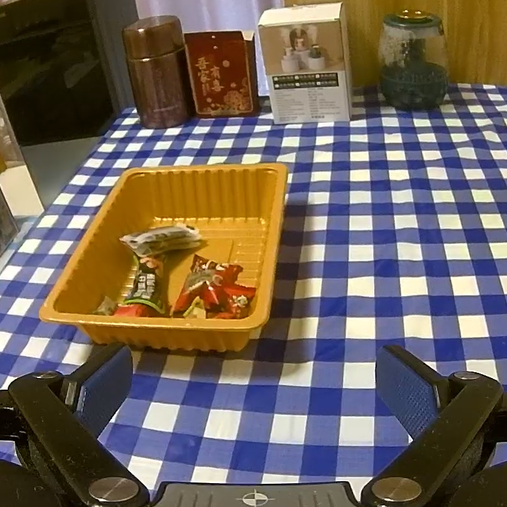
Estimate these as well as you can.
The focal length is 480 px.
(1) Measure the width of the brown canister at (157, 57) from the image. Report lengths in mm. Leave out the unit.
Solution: 105
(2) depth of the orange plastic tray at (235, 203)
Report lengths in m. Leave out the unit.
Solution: 0.610
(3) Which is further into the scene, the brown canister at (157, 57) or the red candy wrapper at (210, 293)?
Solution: brown canister
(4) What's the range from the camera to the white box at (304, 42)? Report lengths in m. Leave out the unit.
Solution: 0.727
